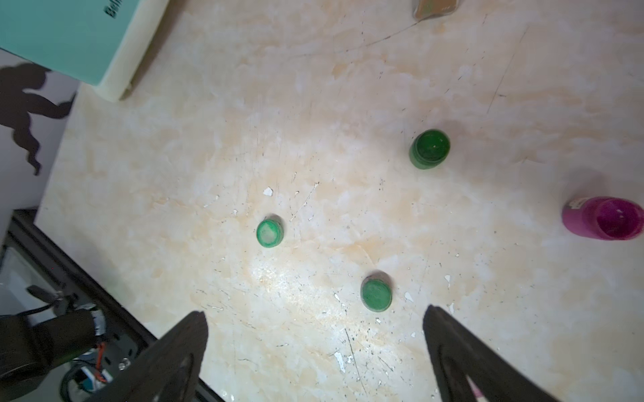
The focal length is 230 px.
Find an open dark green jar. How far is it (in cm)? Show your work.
Pixel: (430, 149)
Opposite edges: (419, 135), (439, 163)
Size in the image = sqrt((439 - 419)^2 + (163 - 135)^2) = 34 px
True size ≈ 3.1 cm
Distance from the camera = focal length * true size / size in the image = 230 * 3.1 / 34 = 21.0 cm
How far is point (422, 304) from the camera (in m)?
0.236
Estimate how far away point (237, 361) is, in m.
0.297
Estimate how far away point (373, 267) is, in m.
0.252
